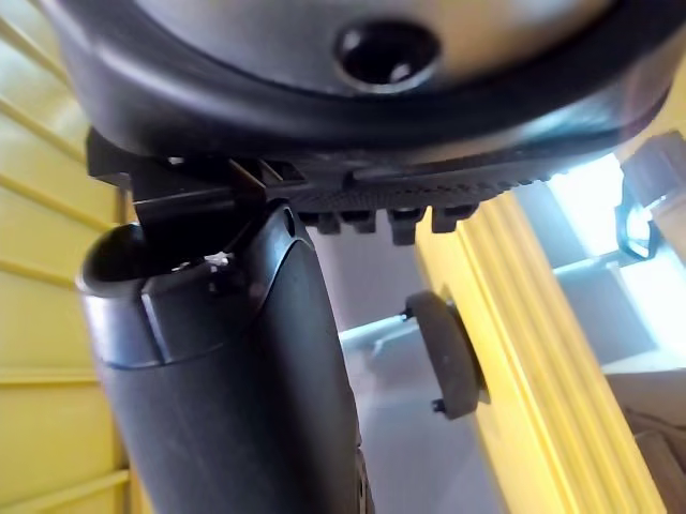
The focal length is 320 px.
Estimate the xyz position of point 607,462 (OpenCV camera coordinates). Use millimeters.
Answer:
(141, 109, 174)

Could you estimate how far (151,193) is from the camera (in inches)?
2.44

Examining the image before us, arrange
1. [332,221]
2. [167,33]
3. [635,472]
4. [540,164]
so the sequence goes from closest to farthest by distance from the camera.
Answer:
1. [167,33]
2. [540,164]
3. [332,221]
4. [635,472]

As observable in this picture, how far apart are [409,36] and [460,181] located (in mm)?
40

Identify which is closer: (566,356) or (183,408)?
(183,408)

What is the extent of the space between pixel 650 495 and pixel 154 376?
25.0 centimetres

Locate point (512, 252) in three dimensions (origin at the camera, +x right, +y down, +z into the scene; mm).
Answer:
(102, -7, 203)

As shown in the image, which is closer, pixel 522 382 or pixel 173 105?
pixel 173 105

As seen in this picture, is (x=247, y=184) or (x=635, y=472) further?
(x=635, y=472)

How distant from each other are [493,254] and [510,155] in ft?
0.515

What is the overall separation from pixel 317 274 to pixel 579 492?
20.3 centimetres

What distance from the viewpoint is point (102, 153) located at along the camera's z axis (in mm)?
66

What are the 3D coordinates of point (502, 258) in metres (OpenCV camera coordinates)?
(0.096, -0.003, 0.203)

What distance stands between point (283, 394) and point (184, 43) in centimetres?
5.8

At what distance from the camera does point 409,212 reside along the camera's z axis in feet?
0.356

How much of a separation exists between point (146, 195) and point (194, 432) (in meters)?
0.044

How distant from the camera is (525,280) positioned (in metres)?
0.199

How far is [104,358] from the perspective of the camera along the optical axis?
0.055m

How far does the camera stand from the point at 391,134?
53 millimetres

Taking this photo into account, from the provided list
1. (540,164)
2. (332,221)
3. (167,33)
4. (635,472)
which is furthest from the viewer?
(635,472)

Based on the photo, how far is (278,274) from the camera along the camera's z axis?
61 mm

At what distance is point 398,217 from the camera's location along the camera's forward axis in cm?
11.5

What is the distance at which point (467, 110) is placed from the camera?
0.051 m
